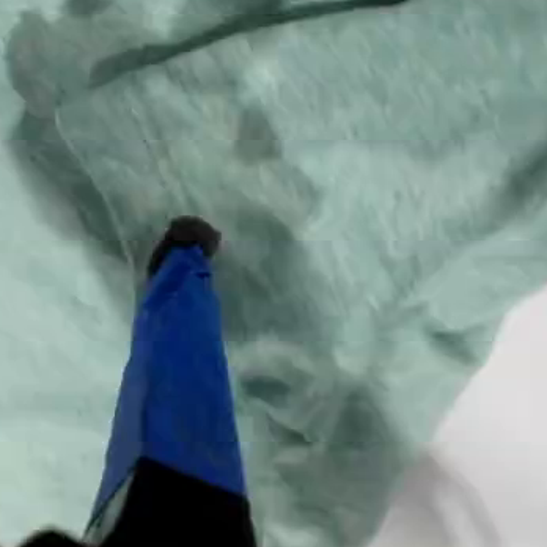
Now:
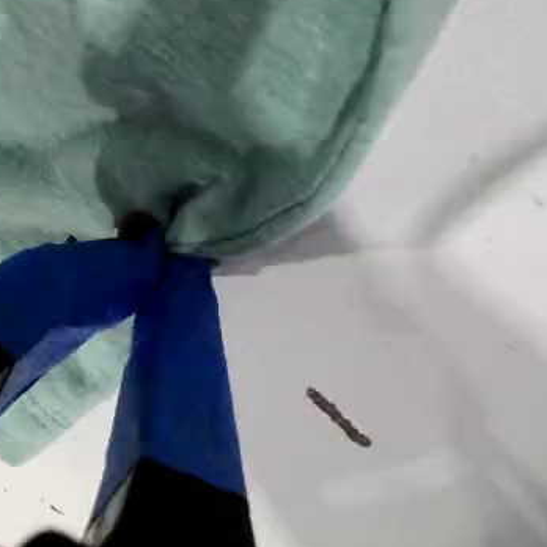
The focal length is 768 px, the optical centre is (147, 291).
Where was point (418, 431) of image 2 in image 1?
out of view
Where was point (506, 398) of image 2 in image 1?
out of view
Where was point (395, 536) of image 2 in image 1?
out of view
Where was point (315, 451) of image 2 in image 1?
out of view
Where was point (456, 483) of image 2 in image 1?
out of view
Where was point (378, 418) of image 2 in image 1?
out of view
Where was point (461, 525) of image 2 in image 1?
out of view
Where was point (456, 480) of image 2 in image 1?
out of view
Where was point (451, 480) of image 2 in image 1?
out of view
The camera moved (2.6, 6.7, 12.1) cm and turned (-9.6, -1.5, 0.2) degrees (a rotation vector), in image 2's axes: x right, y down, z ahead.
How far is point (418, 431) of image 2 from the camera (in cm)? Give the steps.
Same point in image 1: out of view, so can't triangulate
Estimated depth ≈ 15.9 cm
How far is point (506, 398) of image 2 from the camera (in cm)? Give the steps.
Same point in image 1: out of view, so can't triangulate
Estimated depth ≈ 14.6 cm
